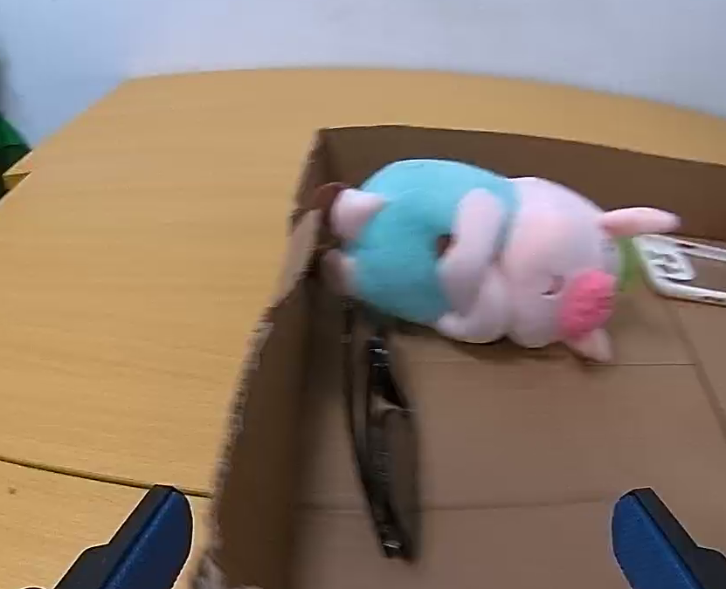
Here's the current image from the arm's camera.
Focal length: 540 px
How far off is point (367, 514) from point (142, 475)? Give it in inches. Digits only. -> 4.8
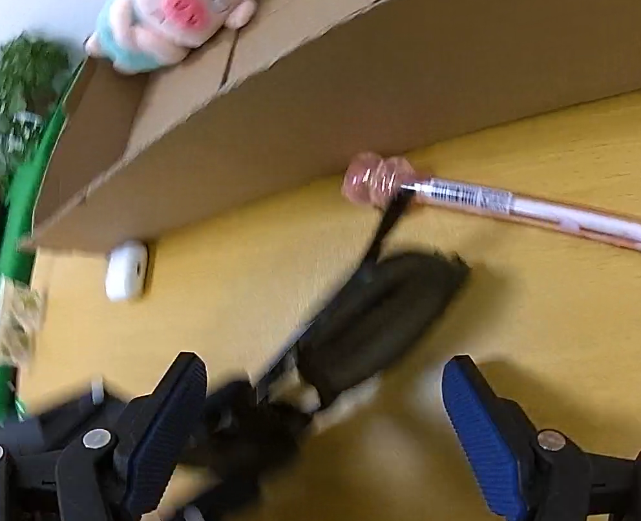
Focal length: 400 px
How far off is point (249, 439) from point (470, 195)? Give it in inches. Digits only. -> 4.6
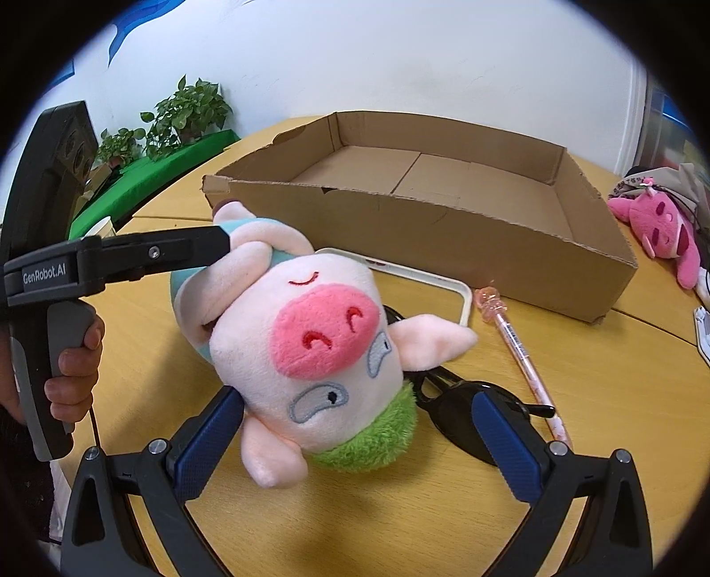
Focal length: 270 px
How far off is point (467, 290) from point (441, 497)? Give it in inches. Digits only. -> 6.4
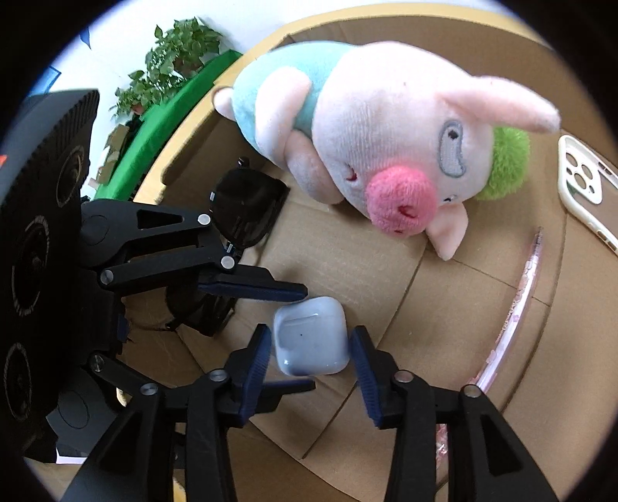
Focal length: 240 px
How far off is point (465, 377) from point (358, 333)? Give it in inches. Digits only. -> 2.7
